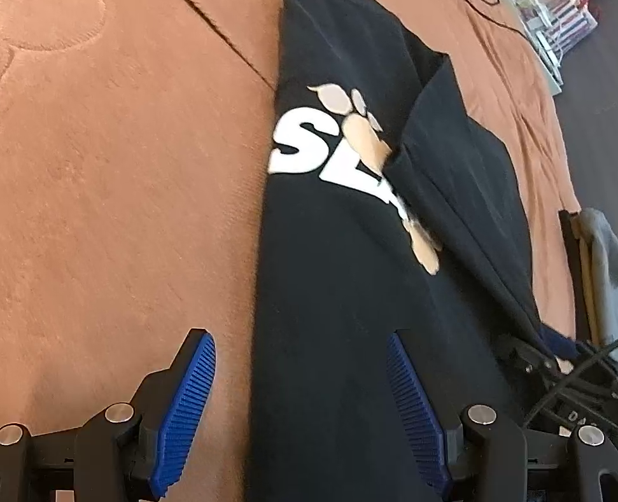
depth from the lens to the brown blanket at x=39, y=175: 11.2 cm
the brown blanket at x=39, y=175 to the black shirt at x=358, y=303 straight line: 13.3 cm
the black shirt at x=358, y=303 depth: 16.2 cm
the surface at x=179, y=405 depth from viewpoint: 8.0 cm
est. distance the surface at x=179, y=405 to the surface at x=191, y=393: 1.0 cm
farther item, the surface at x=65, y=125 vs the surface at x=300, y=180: The surface at x=300, y=180
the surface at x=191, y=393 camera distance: 9.0 cm
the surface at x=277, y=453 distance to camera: 13.0 cm
